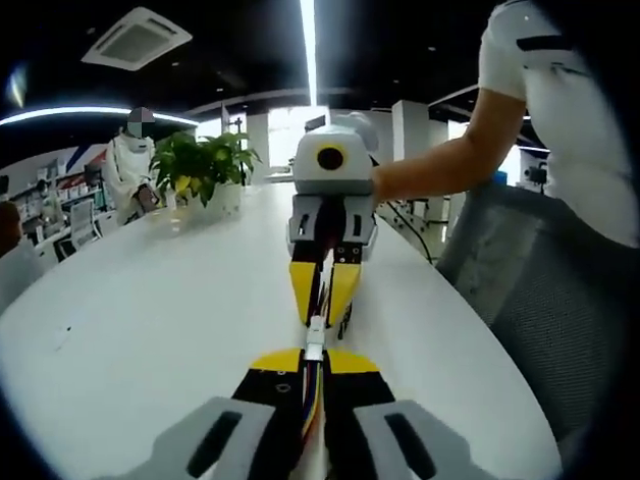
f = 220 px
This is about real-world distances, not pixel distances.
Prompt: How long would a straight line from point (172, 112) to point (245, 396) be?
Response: 6.14 metres

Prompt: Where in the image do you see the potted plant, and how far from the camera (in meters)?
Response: (207, 164), 0.56 metres

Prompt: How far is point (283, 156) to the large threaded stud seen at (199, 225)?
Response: not in this picture

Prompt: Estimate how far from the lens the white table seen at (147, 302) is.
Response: 0.24 metres

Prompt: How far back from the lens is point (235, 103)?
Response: 4.39 metres

